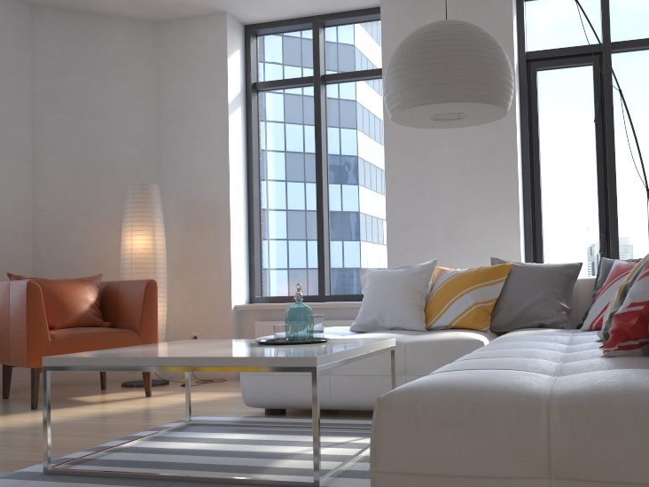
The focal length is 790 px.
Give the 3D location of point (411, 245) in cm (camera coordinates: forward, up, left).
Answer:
(590, -1, -66)

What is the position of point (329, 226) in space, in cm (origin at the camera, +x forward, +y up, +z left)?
(662, 14, -4)

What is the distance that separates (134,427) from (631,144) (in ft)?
13.5

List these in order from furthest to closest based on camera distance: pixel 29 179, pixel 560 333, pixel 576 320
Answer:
pixel 29 179 → pixel 576 320 → pixel 560 333

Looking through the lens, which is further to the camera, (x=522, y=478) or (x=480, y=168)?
(x=480, y=168)

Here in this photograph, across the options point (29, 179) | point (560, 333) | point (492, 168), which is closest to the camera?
point (560, 333)

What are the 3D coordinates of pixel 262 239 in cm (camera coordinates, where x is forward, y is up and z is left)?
(681, 3, 53)

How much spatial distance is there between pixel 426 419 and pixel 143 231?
15.0 ft

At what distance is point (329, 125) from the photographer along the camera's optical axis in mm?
6668

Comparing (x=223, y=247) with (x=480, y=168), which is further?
(x=223, y=247)

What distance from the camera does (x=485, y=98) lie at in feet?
11.1

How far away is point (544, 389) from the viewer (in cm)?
180

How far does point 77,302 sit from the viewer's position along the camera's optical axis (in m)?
5.35

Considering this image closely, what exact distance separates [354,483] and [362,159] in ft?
13.8

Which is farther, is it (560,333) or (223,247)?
(223,247)

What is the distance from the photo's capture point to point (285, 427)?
149 inches

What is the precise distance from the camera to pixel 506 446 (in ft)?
5.66

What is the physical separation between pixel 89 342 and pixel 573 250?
11.7 ft

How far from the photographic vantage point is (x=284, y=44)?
6850mm

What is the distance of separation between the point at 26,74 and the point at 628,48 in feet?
15.1

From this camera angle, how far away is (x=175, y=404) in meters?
4.88

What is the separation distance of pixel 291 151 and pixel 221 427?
336 centimetres

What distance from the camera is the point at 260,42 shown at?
692 cm
